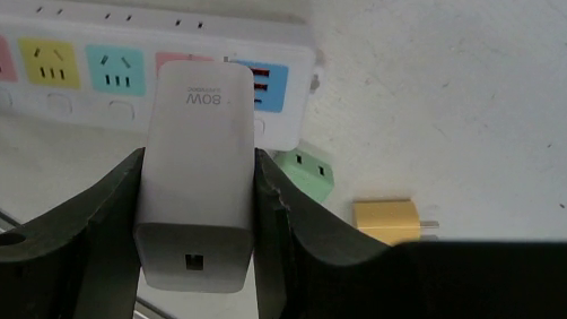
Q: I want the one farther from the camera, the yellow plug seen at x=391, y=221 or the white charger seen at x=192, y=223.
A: the yellow plug
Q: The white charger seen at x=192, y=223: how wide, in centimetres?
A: ~2.9 centimetres
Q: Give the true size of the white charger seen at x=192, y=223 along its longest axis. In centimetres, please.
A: ~7.0 centimetres
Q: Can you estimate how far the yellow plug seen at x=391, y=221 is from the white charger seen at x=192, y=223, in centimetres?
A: ~23.8 centimetres
